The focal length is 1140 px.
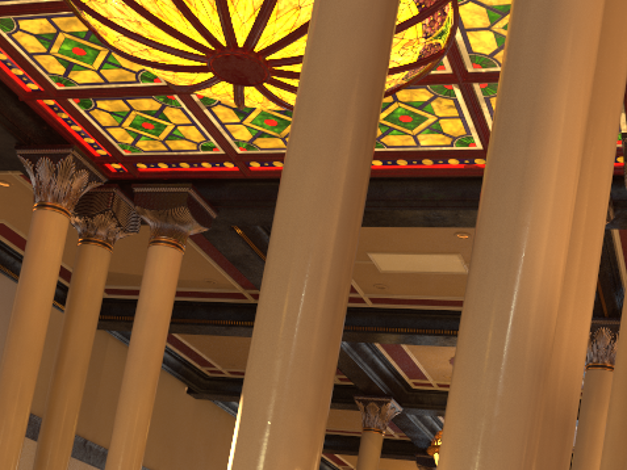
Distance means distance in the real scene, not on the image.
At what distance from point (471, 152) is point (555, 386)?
599cm

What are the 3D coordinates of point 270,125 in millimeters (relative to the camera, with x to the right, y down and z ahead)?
(-415, -944, 10834)

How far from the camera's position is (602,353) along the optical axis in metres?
13.2

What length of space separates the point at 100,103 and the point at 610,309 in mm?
6226

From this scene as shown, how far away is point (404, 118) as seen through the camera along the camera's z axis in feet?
33.9

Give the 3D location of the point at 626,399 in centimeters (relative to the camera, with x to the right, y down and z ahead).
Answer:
(237, 122, 863)

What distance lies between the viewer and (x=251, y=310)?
15.8 meters

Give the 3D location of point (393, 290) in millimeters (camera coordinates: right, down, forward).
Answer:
(988, 687, 14411)

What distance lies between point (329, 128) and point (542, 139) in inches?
32.9

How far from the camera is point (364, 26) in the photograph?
4.85 metres

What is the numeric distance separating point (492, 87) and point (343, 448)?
14.1 metres

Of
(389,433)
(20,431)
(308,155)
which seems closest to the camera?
(308,155)

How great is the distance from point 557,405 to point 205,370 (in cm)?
1513

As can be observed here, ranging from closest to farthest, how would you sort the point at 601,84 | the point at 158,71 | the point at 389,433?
1. the point at 601,84
2. the point at 158,71
3. the point at 389,433

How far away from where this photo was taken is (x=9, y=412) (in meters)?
10.5

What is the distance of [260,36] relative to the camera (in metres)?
8.39

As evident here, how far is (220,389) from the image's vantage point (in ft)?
64.9

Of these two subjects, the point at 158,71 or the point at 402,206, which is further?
the point at 402,206

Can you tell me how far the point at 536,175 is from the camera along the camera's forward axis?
4.31 meters

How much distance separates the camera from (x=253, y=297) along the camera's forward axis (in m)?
15.5

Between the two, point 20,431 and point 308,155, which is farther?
point 20,431

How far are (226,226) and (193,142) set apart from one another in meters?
1.32

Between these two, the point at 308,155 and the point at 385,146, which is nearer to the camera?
the point at 308,155
